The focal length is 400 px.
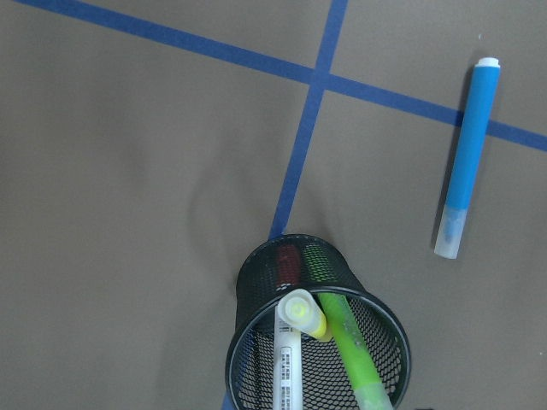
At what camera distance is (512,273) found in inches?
11.50

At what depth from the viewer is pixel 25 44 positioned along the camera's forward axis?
0.240 metres

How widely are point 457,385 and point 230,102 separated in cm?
27.4

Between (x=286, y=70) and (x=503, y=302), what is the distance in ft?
0.764

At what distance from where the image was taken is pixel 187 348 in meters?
0.287

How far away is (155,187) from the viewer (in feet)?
0.860

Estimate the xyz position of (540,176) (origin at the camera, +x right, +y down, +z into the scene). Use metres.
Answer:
(0.188, -0.021, 0.278)

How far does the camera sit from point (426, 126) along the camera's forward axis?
26.6 centimetres

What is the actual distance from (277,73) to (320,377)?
7.58 inches

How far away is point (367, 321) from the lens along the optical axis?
24.1 cm

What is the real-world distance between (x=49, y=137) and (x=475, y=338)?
33.3 centimetres

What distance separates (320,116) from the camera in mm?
260

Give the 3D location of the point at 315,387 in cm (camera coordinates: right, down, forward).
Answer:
(2.5, 10.9, 23.9)

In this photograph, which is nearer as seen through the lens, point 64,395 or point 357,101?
point 357,101

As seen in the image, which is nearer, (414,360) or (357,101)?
(357,101)

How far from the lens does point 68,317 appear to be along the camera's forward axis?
0.276m

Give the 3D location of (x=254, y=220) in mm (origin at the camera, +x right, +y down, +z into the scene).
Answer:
(-13, 10, 271)

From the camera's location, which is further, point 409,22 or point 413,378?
point 413,378

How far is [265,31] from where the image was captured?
0.247 metres

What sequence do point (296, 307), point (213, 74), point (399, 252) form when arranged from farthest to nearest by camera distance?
point (399, 252), point (213, 74), point (296, 307)

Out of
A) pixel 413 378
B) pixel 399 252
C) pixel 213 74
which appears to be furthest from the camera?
pixel 413 378

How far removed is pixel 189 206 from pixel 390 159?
5.47 inches

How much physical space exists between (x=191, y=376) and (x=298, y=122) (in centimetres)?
19.8
